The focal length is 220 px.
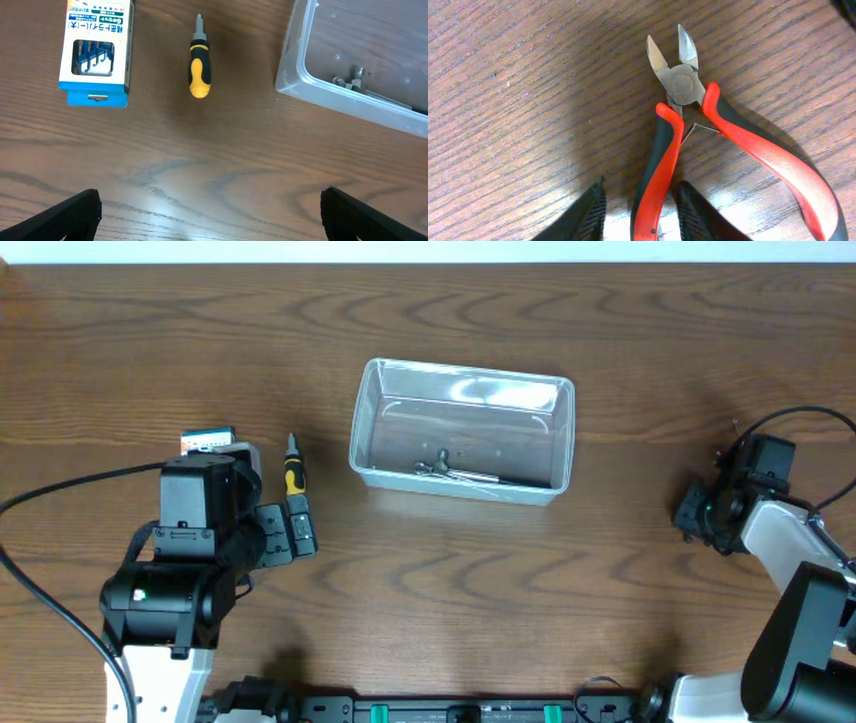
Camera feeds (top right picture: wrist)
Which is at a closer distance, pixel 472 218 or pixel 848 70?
pixel 848 70

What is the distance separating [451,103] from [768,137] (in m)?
0.14

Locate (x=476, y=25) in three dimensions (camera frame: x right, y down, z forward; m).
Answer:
(-0.071, -0.041, 0.093)

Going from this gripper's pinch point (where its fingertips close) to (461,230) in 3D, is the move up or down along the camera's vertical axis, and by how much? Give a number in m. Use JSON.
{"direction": "down", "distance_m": 0.021}

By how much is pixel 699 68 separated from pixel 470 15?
0.10 m

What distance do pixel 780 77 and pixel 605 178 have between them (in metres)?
0.08

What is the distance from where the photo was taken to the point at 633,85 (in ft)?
0.30

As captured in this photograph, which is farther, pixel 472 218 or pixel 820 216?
pixel 472 218

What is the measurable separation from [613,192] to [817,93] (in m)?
0.09

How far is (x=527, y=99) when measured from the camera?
9.6cm

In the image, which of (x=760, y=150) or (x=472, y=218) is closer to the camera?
(x=760, y=150)

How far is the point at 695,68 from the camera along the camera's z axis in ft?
0.27

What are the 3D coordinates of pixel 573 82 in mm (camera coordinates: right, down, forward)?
(-28, -16, 93)

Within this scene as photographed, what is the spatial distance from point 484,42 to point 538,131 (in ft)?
0.15

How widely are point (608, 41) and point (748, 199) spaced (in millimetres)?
90

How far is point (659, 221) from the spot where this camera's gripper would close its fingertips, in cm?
1.5

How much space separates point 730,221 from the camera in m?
0.10

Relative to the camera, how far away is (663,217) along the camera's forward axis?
9.8 centimetres

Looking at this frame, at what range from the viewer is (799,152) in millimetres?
89

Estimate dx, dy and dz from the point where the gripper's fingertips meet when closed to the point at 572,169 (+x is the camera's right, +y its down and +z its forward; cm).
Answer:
(-3.1, -1.2, 0.4)

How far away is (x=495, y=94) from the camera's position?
97 millimetres

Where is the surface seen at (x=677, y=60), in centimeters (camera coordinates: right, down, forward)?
(1.5, -2.4, 8.8)

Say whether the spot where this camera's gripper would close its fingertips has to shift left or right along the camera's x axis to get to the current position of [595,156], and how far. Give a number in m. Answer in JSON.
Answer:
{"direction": "left", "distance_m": 0.020}

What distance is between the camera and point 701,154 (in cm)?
9.2

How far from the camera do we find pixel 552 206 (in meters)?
0.10
